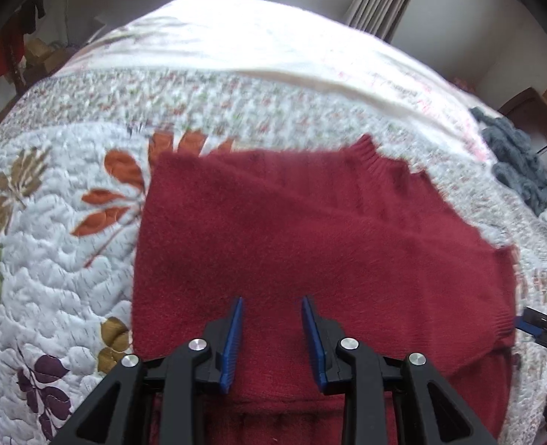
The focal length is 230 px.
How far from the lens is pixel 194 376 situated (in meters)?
0.057

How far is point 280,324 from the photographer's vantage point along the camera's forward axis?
0.128 metres

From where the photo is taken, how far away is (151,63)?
282 millimetres

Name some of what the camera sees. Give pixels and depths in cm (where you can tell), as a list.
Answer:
- red knit sweater (309, 242): 16.0 cm
- floral quilt (48, 249)

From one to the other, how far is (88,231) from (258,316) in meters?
0.138

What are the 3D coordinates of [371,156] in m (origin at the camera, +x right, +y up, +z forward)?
(0.114, 0.079, 0.246)

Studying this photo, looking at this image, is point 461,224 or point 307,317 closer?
point 307,317

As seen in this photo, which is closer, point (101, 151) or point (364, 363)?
point (364, 363)

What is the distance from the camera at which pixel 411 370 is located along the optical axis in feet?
0.178

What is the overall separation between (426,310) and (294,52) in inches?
20.56

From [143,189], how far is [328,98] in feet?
0.986

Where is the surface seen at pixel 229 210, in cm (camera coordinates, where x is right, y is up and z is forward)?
(-3.0, 0.8, 15.4)

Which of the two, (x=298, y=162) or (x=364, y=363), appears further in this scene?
(x=298, y=162)

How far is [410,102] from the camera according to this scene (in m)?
0.452

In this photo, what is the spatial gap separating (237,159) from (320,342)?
0.162m

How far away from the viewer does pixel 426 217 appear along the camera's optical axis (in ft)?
0.752

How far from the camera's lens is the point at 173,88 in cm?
24.8

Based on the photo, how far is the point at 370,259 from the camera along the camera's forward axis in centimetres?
16.4
